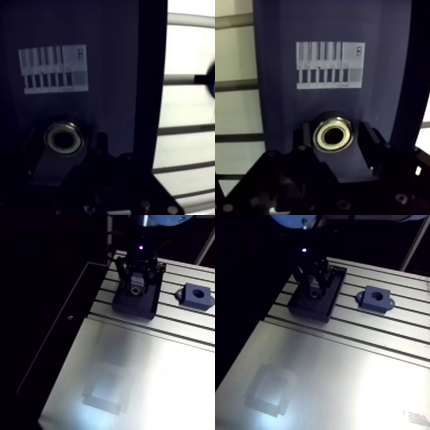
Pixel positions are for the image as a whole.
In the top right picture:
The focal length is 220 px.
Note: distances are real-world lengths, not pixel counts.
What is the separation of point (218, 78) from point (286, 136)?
2.85 inches

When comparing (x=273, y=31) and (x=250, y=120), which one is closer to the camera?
(x=273, y=31)

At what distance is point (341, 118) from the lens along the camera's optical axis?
173 millimetres

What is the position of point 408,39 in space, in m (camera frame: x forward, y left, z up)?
(0.157, -0.068, 0.052)

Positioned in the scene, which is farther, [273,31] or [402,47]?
[402,47]

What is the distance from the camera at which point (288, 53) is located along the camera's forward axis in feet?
0.484

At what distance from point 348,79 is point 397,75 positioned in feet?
0.141

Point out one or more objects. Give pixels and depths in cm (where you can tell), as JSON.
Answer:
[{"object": "dark navy rectangular tray", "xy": [284, 69], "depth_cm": 15.3}, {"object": "white paper label", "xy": [330, 64], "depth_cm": 15.7}, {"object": "small steel ring bearing", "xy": [333, 136]}]

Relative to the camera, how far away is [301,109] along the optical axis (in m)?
0.170

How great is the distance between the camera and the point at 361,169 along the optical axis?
0.214 m

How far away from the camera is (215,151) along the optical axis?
0.607 feet

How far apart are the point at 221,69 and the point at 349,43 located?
0.317ft

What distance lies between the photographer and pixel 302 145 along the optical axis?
140 mm

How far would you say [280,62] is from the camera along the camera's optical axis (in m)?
0.150

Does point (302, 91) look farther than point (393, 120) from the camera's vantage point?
No

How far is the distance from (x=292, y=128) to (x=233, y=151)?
0.063 meters

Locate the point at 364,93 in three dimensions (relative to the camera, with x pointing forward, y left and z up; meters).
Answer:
(0.173, -0.033, 0.011)

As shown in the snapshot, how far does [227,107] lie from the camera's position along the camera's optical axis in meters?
0.167
